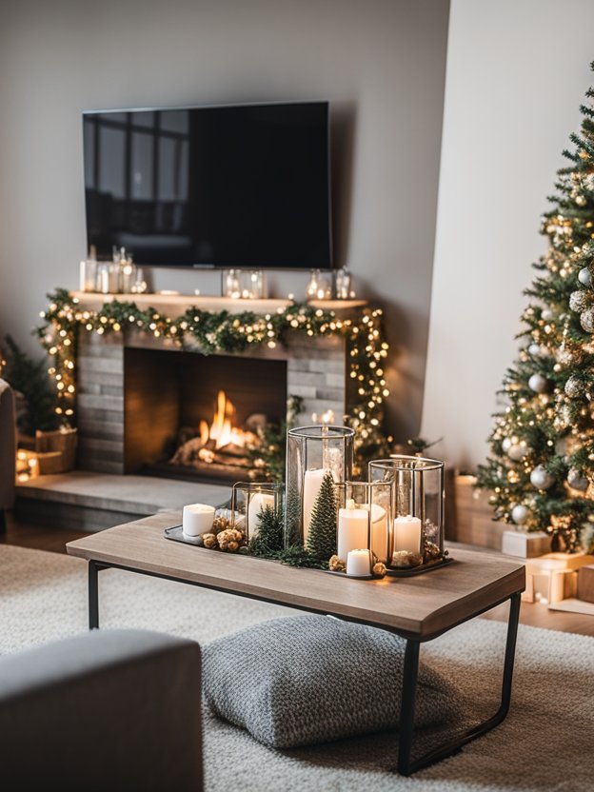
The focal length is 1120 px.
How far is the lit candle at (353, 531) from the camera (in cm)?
286.9
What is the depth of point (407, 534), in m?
2.91
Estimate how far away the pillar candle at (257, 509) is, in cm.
315.6
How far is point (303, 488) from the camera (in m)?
2.99
